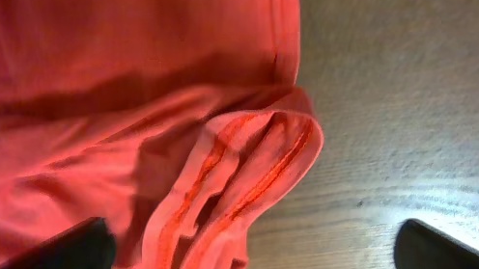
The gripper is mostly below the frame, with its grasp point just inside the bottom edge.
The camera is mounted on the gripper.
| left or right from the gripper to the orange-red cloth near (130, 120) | Left. |
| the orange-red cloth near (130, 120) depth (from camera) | 18.0 cm. |
